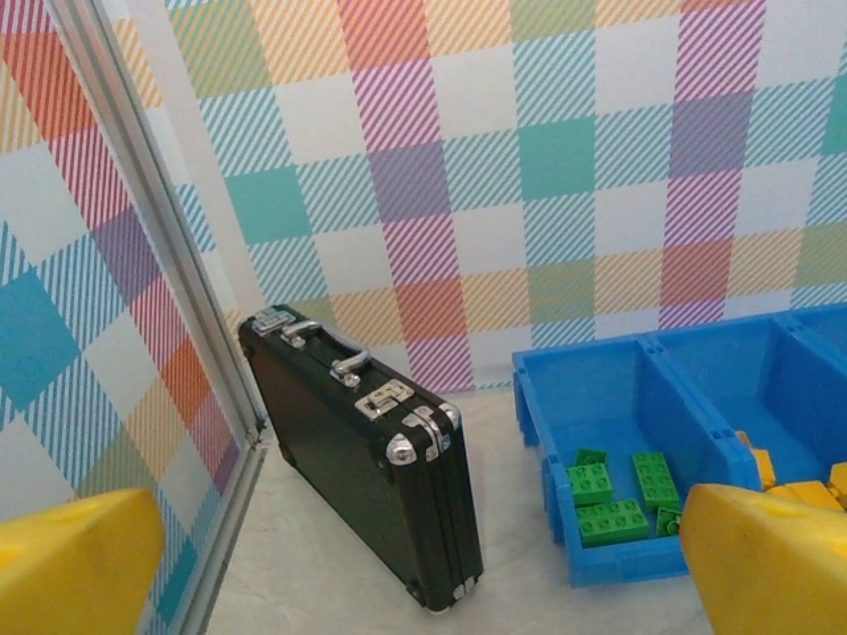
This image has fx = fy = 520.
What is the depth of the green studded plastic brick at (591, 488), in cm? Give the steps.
Real span ≈ 3.6 cm
Edges: (587, 465), (594, 503)
Span in pixels = √((594 - 587)² + (503 - 465)²) = 39 px
Depth = focal length · real span / span in pixels = 520 · 3.6 / 39 = 48.0 cm
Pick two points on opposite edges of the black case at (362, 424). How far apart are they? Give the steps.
Real span ≈ 32.2 cm
Edges: (259, 313), (481, 553)
Span in pixels = √((481 - 259)² + (553 - 313)²) = 327 px
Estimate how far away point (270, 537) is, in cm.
56.9
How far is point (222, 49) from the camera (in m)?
0.550
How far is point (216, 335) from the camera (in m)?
0.696
